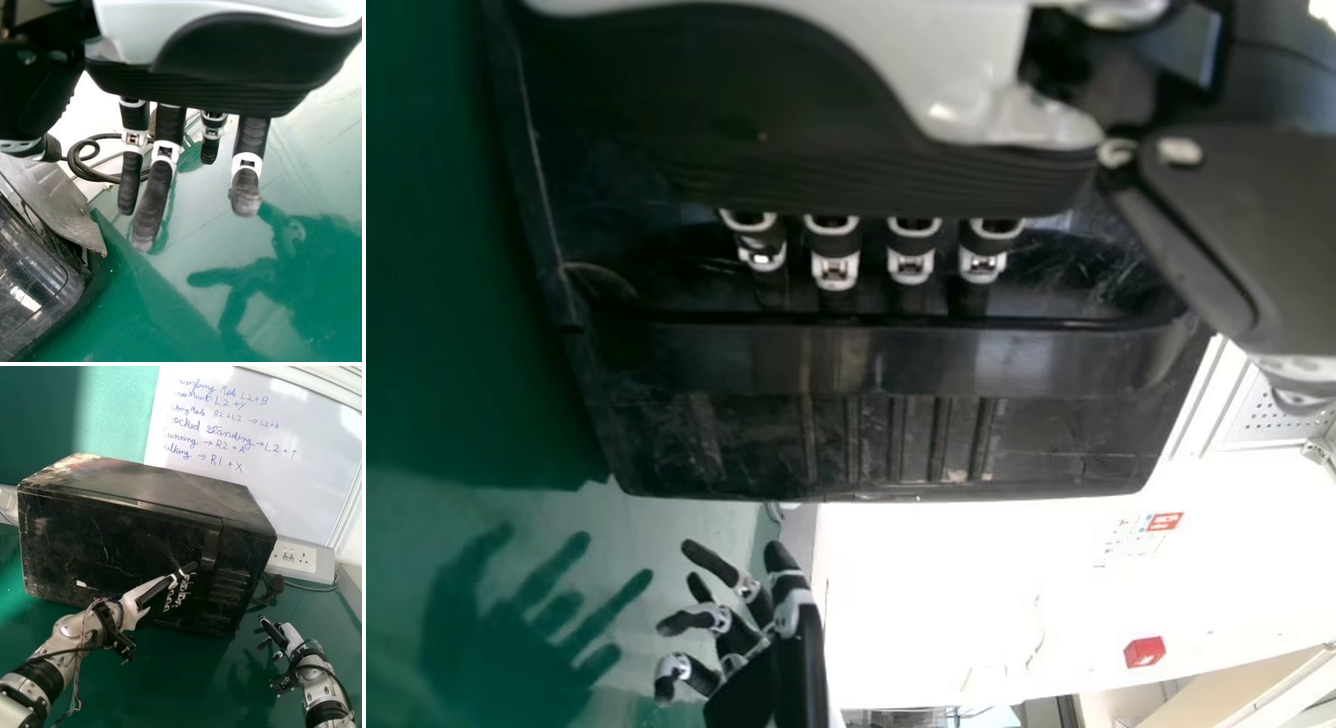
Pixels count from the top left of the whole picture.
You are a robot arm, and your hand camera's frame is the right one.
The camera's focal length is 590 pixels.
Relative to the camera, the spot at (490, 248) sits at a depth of 6 inches.
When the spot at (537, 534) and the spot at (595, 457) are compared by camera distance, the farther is the spot at (595, 457).
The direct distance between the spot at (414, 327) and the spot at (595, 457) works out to 5 inches.
